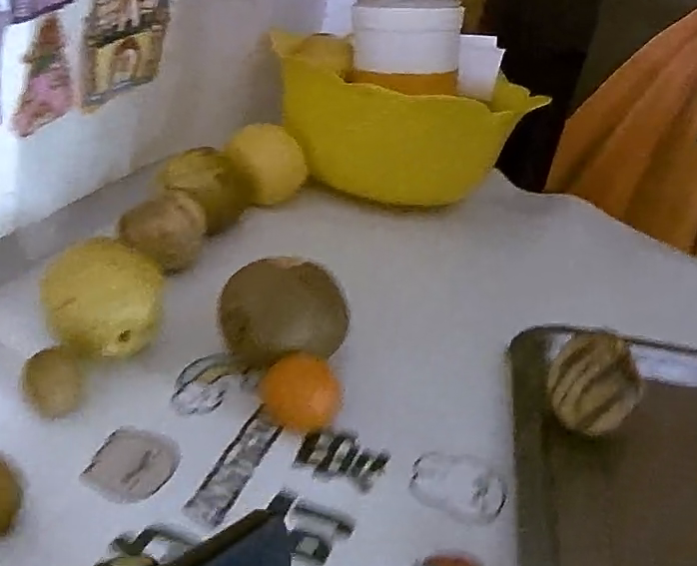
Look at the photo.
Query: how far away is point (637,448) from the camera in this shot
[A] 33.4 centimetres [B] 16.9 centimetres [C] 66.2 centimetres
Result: A
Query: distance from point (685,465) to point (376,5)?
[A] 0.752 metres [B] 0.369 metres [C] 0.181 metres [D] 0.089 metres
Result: B
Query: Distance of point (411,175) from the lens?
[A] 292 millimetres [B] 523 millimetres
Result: B
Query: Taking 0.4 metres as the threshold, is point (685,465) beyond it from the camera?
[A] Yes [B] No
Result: B
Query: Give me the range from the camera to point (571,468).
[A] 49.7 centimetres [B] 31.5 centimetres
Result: B
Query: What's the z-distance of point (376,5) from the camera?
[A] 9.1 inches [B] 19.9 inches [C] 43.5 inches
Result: B
